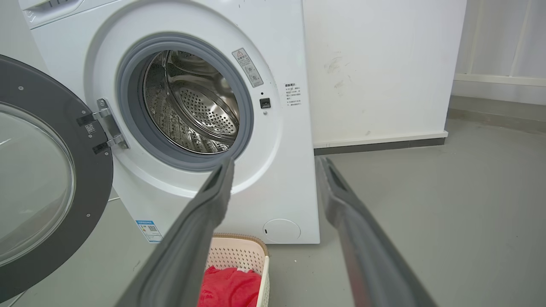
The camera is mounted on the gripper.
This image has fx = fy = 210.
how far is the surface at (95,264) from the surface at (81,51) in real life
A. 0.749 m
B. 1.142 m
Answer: A
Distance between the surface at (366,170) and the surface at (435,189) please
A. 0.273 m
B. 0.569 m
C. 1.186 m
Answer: A
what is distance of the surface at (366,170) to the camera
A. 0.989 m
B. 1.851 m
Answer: A
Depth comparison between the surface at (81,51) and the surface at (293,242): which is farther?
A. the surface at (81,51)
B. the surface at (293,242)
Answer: B
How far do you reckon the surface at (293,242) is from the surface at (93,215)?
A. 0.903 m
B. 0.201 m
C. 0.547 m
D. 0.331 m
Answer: C
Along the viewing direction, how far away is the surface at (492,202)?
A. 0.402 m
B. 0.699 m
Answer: B
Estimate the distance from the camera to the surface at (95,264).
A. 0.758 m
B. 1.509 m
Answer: A
